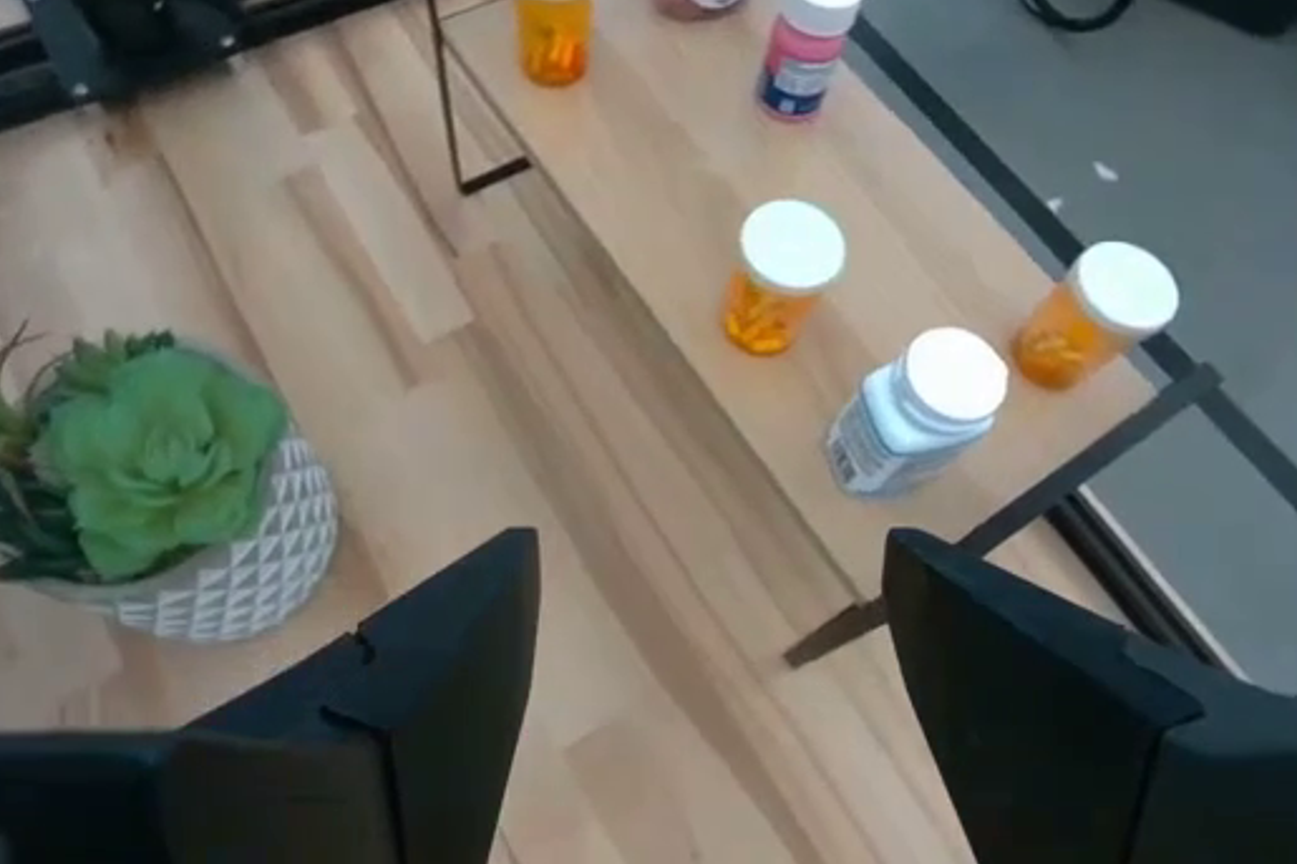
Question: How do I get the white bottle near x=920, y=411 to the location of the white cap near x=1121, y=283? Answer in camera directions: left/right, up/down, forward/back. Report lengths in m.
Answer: right: 0.103 m, then up: 0.056 m, then forward: 0.045 m

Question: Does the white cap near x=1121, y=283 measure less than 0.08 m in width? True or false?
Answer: true

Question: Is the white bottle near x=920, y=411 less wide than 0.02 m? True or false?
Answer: false

